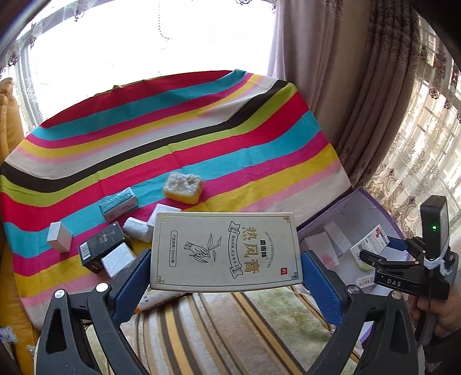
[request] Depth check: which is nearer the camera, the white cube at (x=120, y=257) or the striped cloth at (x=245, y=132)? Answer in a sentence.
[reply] I'd say the white cube.
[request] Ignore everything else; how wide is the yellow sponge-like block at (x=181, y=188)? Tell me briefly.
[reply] 0.066 m wide.
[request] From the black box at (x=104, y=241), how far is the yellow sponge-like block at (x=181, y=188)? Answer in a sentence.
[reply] The distance is about 0.154 m.
